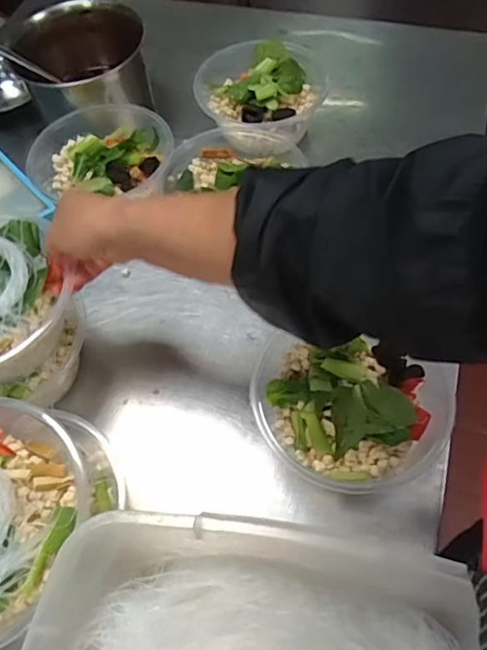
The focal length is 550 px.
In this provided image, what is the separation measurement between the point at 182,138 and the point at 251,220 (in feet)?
1.401

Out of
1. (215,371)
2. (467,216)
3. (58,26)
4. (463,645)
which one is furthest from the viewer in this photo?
(58,26)

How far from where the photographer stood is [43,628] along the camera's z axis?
339 mm

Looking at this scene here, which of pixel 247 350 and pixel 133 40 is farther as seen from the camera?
pixel 133 40

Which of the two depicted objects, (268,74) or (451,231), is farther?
(268,74)

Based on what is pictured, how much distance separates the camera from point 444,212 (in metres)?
0.265

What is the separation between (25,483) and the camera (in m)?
0.414

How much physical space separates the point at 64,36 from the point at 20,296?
468 millimetres

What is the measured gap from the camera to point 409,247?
0.901 ft

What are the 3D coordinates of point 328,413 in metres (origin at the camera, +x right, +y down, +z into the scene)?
(0.074, 0.076, 0.473)

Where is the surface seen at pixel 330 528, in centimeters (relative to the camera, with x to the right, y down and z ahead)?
(7.6, 17.7, 47.9)

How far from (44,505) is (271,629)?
0.614ft

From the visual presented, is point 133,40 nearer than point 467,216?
No

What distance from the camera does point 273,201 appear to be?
34.4 centimetres

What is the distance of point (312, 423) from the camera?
1.538ft

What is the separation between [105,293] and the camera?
24.59 inches

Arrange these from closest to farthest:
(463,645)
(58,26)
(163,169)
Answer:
1. (463,645)
2. (163,169)
3. (58,26)

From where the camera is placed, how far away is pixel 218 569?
38.9 cm

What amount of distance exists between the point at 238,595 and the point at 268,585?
22 millimetres

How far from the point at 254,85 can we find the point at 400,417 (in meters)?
0.447

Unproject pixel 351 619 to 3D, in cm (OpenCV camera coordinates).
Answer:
(7.4, 19.9, 37.4)

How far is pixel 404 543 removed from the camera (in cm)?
46.6

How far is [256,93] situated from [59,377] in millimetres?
413
